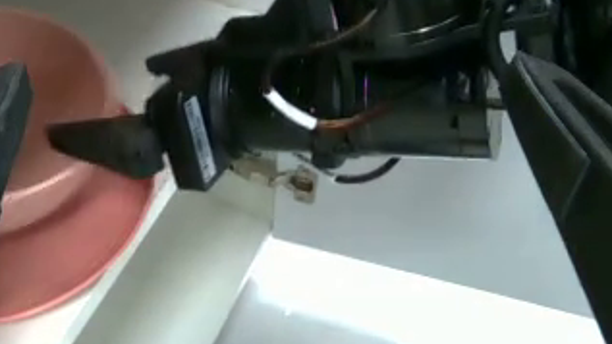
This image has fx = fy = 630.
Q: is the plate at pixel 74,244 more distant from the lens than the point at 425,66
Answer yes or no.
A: yes
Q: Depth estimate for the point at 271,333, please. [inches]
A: 30.8in or so.
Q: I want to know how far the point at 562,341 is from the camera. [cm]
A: It's about 81.9cm away.
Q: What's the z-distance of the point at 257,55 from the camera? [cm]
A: 30.4cm from the camera.
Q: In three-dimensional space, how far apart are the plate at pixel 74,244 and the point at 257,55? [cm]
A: 15.0cm
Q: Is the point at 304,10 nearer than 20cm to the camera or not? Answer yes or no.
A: no
